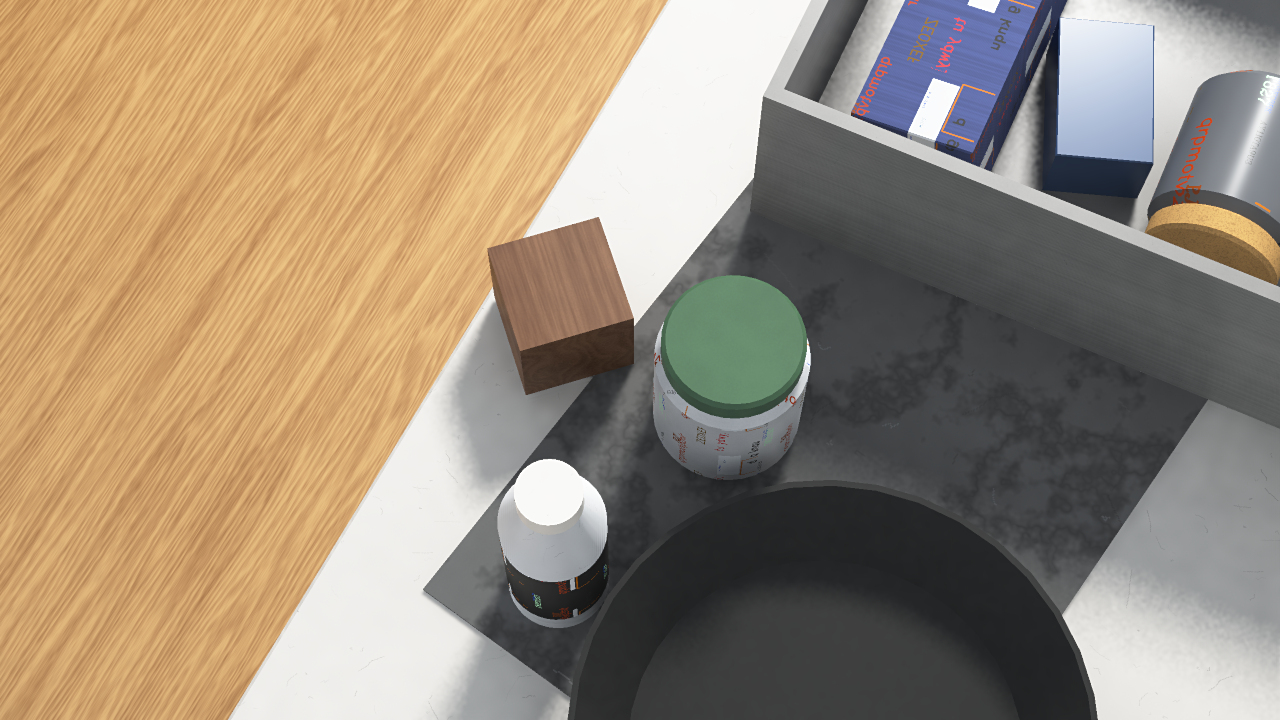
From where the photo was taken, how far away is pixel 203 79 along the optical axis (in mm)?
2070

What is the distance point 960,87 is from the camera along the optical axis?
3.402 ft

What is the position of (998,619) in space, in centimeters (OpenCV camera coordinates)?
(16.9, 12.3, 99.4)

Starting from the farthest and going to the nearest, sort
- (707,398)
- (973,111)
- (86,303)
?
(86,303) → (973,111) → (707,398)

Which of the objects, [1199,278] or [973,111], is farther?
[973,111]

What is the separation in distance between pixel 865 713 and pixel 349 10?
4.216 feet

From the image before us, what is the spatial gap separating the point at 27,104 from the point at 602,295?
121.2 centimetres

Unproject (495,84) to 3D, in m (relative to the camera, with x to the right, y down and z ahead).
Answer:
(-0.142, -0.271, 2.068)

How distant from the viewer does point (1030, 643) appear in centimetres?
98.3

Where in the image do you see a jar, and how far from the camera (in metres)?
[1226, 176], 1.021 metres

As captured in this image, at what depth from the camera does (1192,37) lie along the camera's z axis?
3.727 ft

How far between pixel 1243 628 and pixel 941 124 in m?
0.284

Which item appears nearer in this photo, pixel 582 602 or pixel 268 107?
pixel 582 602

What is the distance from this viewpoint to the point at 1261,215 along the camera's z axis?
3.333 ft

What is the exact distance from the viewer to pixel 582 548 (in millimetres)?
925

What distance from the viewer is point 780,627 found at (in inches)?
39.68

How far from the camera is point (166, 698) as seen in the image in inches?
72.10

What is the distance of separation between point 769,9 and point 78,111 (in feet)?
3.608
